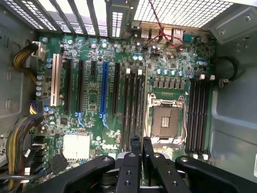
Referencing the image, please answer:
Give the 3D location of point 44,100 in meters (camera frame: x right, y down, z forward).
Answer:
(-0.142, 0.003, 0.266)

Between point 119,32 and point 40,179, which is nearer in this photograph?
point 119,32

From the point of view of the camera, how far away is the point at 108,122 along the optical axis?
28.5 cm

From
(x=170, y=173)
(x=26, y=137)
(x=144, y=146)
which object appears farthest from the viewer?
(x=26, y=137)

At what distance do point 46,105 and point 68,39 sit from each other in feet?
0.388

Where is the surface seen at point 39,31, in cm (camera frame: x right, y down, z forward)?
(-15.1, -11.3, 26.6)

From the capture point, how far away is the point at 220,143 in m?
0.278

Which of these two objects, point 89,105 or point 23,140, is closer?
point 23,140

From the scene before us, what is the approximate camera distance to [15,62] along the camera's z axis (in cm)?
20.2

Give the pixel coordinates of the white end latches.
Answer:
(128, 72)

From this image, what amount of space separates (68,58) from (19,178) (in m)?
0.183

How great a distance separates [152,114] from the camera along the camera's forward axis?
0.956 ft

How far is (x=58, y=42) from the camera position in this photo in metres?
0.270

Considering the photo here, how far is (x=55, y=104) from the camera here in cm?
25.8

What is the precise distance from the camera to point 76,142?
270 millimetres

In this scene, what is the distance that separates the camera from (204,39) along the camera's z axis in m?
0.274

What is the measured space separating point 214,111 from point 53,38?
32.2 centimetres

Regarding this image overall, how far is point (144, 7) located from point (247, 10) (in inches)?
4.65
